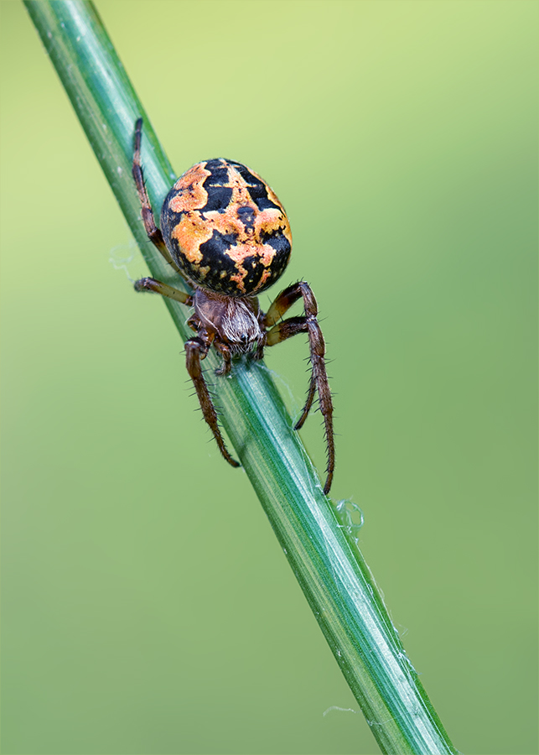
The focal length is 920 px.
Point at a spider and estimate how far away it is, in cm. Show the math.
Pixel: (230, 277)
Endpoints: (140, 118), (326, 493)
Apparent span = √((326 − 140)² + (493 − 118)²) = 419 px
True span ≈ 1.9 cm
Depth = focal length × true span / apparent span = 920 × 1.9 / 419 = 4.2 cm
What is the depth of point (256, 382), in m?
0.04
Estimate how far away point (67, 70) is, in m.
0.04
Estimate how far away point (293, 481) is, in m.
0.04
